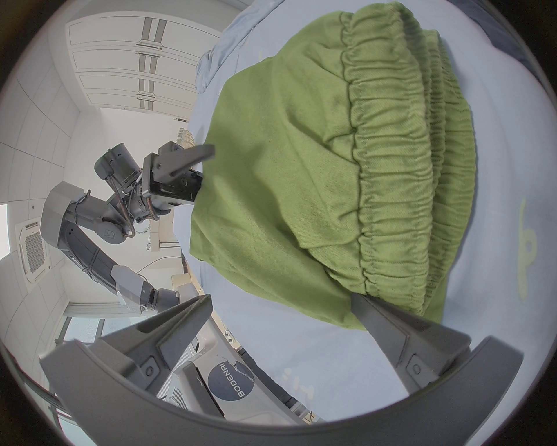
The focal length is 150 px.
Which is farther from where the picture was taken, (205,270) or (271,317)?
(205,270)

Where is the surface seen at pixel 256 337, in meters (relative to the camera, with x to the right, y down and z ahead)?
(-0.029, 0.156, 0.174)

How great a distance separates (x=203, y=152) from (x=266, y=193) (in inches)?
2.75

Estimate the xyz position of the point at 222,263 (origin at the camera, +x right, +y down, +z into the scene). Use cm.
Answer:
(-5.6, 4.1, 14.2)

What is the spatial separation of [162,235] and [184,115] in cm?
230.1

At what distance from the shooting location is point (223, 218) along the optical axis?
4.98 inches

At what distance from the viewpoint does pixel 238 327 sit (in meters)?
0.21

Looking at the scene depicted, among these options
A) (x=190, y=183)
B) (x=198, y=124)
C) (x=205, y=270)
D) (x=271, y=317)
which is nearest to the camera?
(x=271, y=317)

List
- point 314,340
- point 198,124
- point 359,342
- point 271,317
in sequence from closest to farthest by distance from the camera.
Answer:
point 359,342, point 314,340, point 271,317, point 198,124

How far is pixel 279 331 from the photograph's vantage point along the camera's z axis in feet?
0.47

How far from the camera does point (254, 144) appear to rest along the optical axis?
0.417ft

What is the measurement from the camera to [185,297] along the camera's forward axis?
1.246 ft

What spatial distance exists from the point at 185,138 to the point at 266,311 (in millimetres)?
571

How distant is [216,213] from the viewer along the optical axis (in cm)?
13.2

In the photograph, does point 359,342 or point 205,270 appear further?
point 205,270

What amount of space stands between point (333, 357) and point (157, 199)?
241mm

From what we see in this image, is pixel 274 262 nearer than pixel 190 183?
Yes

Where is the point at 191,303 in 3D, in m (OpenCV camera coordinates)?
(-0.049, 0.045, 0.071)

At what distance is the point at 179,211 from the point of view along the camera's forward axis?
692 millimetres

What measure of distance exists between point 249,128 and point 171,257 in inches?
143.89

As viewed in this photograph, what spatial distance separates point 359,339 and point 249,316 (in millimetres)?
150

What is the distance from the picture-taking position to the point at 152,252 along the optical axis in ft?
8.29

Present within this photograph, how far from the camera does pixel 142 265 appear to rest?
2.32 metres
